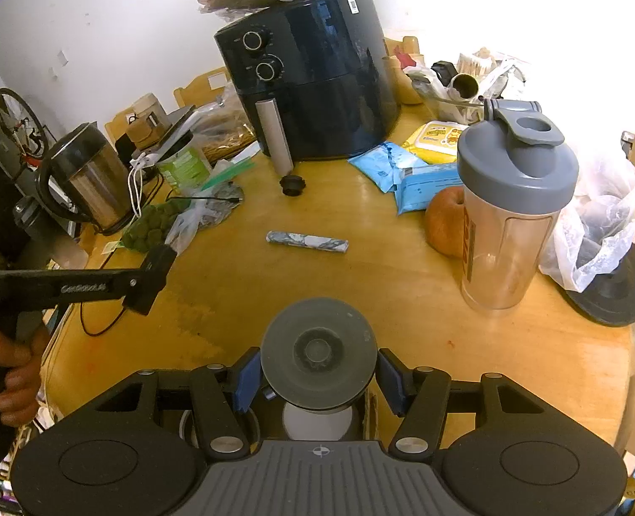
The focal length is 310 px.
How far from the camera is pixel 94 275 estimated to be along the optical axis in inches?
6.55

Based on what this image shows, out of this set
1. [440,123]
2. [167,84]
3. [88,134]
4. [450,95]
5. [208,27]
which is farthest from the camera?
[167,84]

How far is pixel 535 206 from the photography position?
157mm

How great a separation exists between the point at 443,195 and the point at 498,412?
0.949ft

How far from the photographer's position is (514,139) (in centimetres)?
14.6

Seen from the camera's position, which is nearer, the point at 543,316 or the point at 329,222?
the point at 543,316

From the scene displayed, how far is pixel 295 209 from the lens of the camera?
46.9 cm

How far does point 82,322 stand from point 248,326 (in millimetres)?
382

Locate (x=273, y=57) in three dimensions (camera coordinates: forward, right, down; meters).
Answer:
(0.388, -0.064, -0.293)

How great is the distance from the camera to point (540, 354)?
0.773 ft

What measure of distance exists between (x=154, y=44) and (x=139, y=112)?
2.222ft

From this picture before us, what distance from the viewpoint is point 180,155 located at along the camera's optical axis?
0.543 metres

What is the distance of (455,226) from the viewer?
0.297 metres

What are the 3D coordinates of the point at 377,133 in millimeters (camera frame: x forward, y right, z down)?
(492, 99, -210)

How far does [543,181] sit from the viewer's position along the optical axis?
0.147 metres

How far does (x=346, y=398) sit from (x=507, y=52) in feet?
2.128

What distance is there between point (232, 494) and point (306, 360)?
86 mm

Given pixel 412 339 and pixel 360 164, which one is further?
pixel 360 164

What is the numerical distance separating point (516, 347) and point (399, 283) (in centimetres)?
14.5

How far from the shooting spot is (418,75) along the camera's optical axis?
40.2 centimetres

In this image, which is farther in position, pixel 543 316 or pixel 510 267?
pixel 543 316

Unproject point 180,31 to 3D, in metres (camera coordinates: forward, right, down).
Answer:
(0.764, -0.448, -0.752)

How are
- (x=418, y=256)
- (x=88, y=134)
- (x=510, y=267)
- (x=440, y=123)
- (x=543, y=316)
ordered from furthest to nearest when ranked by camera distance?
1. (x=88, y=134)
2. (x=440, y=123)
3. (x=418, y=256)
4. (x=543, y=316)
5. (x=510, y=267)
